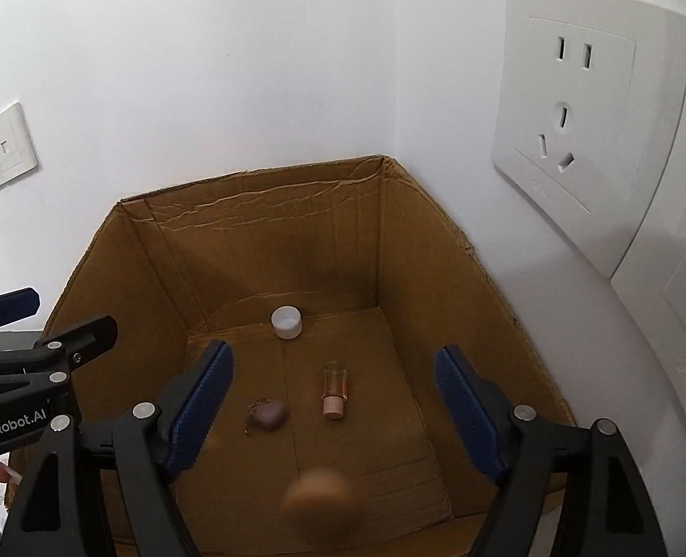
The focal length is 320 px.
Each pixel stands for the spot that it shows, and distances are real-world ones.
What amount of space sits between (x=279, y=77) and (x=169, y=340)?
30.9 centimetres

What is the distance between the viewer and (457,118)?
0.165 m

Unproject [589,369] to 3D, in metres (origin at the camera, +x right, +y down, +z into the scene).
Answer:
(0.096, 0.036, 0.092)

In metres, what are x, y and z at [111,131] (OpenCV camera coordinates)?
(-0.230, -0.144, 0.228)

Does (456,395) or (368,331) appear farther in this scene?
(368,331)

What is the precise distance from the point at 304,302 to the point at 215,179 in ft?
0.620

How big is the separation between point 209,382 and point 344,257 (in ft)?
0.913

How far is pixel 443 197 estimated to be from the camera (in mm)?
213

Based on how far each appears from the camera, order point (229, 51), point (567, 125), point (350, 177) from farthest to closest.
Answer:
point (350, 177) → point (229, 51) → point (567, 125)

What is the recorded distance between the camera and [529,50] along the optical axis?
82 mm

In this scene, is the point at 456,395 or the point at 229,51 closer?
the point at 456,395

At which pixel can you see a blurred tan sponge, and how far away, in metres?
(318, 504), 0.243 metres

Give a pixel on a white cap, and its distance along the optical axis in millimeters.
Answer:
(287, 322), 374 millimeters

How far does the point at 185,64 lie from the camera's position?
0.206 meters

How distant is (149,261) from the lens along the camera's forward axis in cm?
30.5

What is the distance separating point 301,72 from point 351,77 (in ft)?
0.149

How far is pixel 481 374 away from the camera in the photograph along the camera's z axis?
17.5 cm

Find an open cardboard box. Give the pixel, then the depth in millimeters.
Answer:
[434, 257], 225 millimeters

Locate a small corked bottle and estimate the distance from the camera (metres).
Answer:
(335,388), 0.323 metres

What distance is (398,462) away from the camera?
272 mm

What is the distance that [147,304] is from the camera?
29.2 cm
